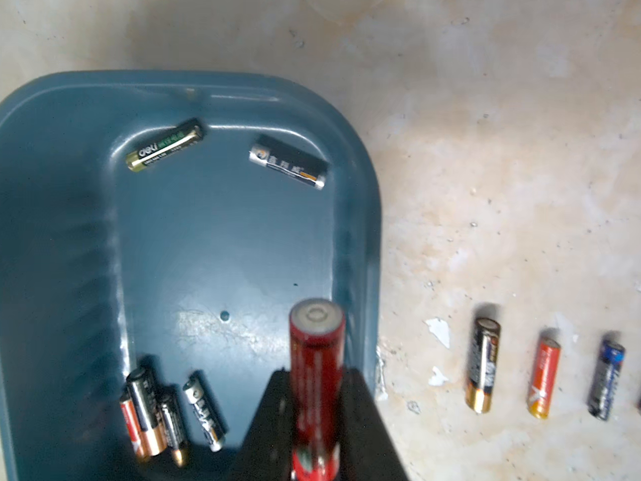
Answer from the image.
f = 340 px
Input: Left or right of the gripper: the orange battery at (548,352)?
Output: right
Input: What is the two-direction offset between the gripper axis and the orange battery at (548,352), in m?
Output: 0.134 m to the right, 0.070 m down
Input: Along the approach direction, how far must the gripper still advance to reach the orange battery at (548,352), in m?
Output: about 0.074 m
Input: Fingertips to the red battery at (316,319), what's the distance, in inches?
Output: about 1.2 in
